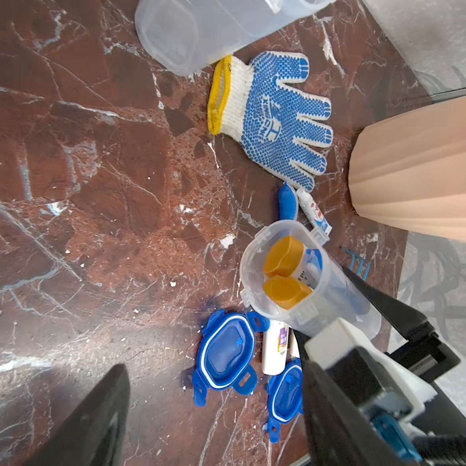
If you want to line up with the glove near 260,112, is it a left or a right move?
right

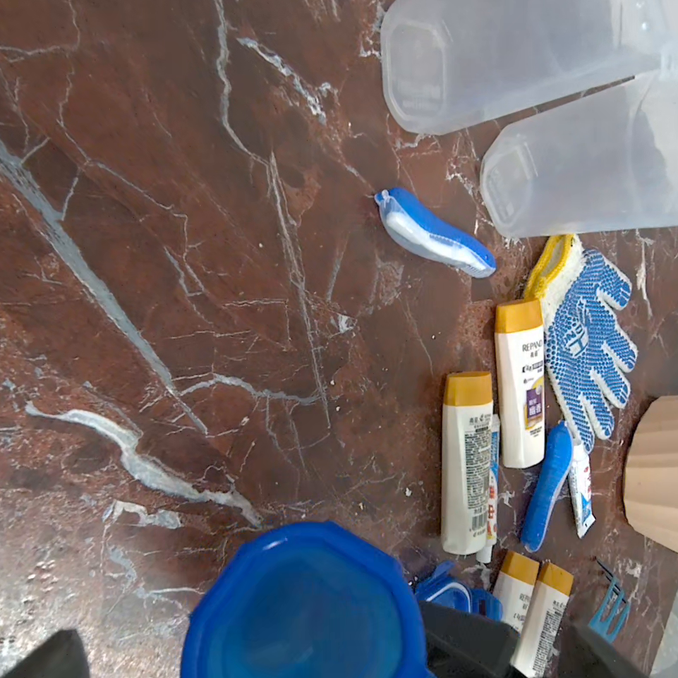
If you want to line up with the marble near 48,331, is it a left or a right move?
left

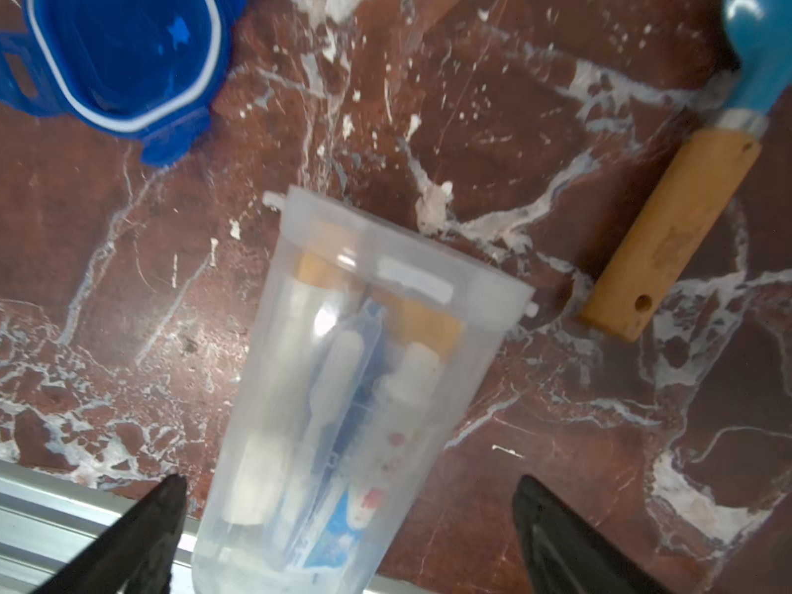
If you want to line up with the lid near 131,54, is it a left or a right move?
left

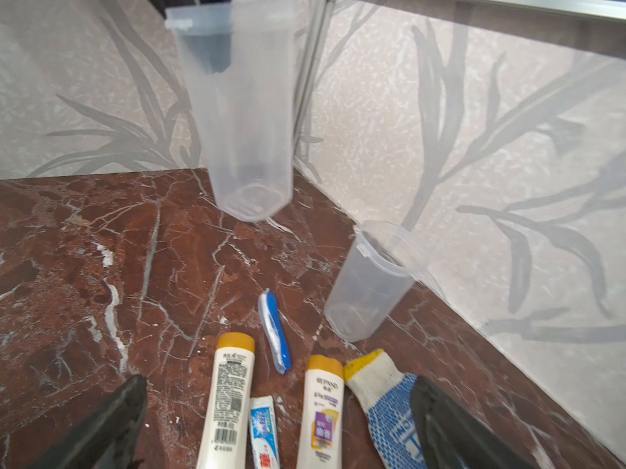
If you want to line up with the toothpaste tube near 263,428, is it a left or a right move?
left

